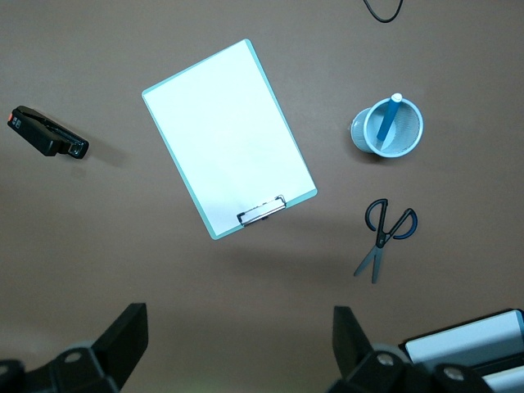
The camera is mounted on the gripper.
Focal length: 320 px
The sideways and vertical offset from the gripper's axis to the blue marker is 8.0 in to the right and 6.4 in up.
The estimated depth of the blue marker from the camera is 18.1 in.
